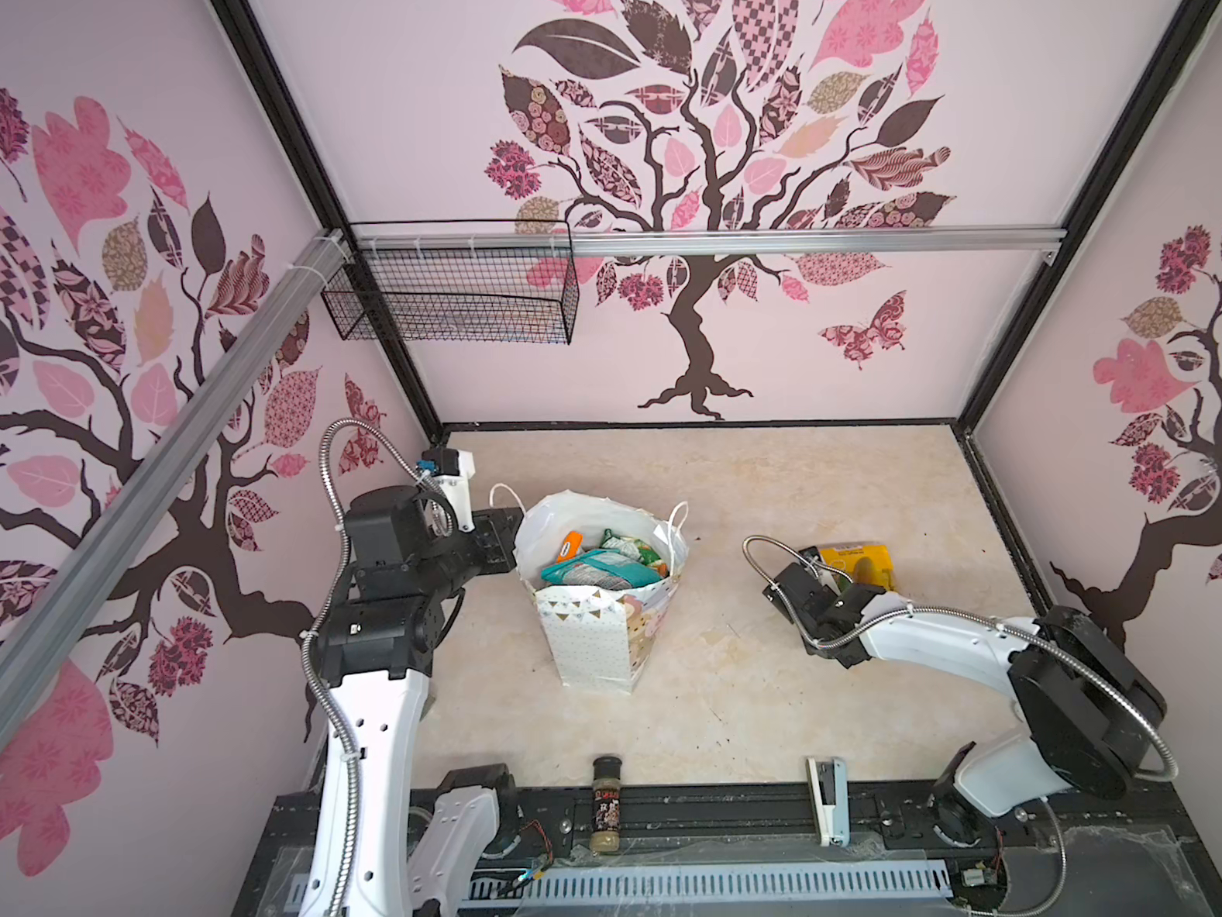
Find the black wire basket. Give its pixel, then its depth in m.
(408, 294), 1.228 m
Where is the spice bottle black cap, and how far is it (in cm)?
(607, 794), 74.9 cm
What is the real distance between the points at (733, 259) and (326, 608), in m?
0.820
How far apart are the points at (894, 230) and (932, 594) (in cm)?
62.7
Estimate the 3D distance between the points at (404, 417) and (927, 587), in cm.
106.6
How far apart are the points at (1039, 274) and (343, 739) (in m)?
1.200
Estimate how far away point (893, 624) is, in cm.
58.9
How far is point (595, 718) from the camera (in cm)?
85.0
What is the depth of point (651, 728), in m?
0.838
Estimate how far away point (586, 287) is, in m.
1.023
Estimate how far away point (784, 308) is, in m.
1.075
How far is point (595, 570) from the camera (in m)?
0.799
